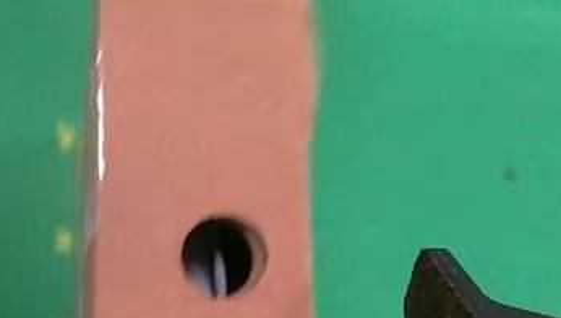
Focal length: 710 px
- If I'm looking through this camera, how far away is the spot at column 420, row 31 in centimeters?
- 43.1 cm
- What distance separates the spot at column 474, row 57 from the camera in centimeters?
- 43.4 cm
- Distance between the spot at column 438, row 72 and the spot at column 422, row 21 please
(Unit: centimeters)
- 3.1 cm
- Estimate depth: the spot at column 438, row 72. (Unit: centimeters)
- 42.7 cm
